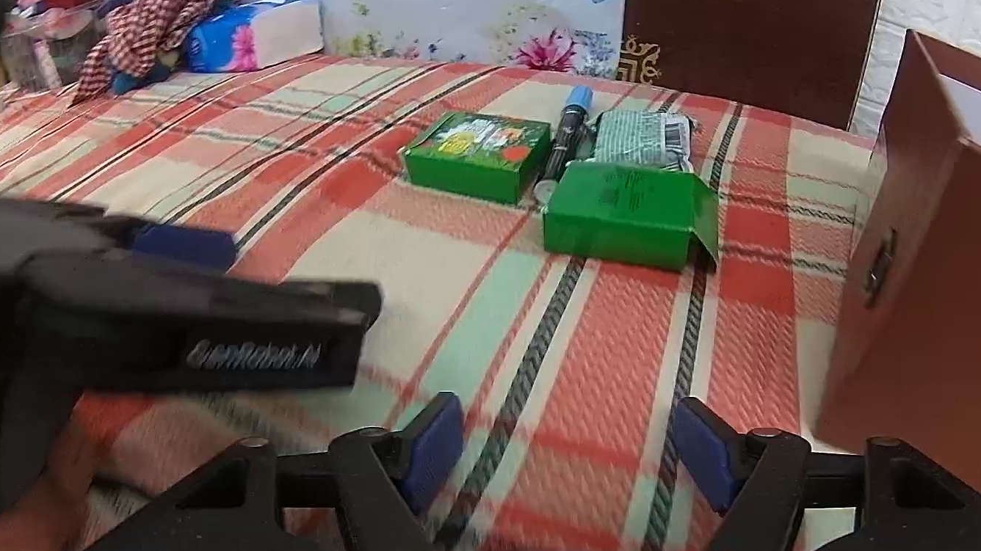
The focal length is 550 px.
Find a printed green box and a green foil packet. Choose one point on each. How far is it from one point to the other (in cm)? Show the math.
Printed green box: pixel (479, 156), depth: about 25.5 cm
Green foil packet: pixel (640, 138), depth: about 26.9 cm
Offset across the image: about 8.0 cm
Depth offset = 26.9 - 25.5 = 1.4 cm
Distance = sqrt(offset across the image^2 + depth offset^2) = sqrt(8.0^2 + 1.4^2) = 8.1 cm
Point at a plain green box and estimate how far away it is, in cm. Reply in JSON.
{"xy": [625, 211], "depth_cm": 21.6}
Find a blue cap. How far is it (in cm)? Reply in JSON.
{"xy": [578, 97], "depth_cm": 34.1}
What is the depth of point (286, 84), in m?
0.390
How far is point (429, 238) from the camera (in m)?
0.226
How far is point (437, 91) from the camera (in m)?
0.367
